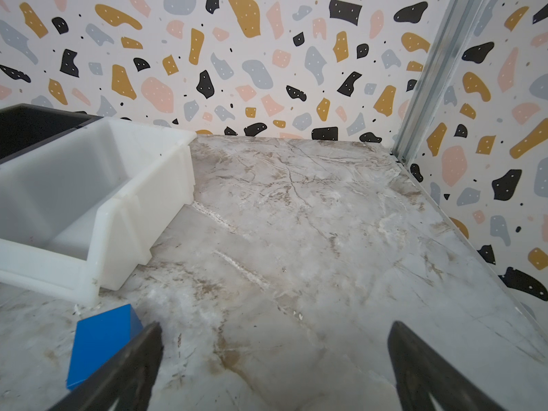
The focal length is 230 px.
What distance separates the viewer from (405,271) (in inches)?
9.54

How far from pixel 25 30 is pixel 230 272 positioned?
19.96 inches

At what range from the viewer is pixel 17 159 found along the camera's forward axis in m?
0.204

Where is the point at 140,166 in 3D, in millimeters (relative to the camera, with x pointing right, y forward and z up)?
(-178, 308, 48)

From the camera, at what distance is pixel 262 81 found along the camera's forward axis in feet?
1.396

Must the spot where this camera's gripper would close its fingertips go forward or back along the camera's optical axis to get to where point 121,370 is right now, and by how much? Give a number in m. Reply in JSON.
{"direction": "back", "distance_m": 0.025}

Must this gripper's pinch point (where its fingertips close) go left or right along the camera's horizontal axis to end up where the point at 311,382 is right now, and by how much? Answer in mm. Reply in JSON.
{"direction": "right", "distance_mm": 27}

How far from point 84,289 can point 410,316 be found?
265 millimetres

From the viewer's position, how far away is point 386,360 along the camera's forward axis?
179 mm

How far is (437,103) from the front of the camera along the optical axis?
0.419 meters

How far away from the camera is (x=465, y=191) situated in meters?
0.365

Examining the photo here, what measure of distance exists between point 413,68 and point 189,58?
40.2 cm

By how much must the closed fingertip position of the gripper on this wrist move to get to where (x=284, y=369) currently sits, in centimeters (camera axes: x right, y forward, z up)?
(0.8, 7.6, -6.3)

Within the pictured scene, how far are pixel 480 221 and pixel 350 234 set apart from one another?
0.726 ft

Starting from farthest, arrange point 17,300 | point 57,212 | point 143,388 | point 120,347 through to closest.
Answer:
point 57,212, point 17,300, point 120,347, point 143,388

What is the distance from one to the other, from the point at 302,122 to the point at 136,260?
0.379 meters

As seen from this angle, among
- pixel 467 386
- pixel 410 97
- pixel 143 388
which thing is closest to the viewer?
pixel 467 386

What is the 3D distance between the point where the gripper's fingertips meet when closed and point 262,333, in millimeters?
105

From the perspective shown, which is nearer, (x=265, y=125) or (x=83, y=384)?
(x=83, y=384)

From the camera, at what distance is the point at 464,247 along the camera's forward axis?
0.899ft

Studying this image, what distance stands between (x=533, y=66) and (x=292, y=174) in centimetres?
32.3

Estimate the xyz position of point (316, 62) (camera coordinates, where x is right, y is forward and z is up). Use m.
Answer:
(0.076, 0.409, 0.239)

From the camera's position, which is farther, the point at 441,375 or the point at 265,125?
the point at 265,125

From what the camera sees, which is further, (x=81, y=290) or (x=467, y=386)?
(x=81, y=290)

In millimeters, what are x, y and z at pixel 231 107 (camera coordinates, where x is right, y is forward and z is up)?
(-85, 452, 181)

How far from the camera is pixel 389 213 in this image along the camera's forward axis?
31.2 cm

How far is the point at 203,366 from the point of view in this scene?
0.169m
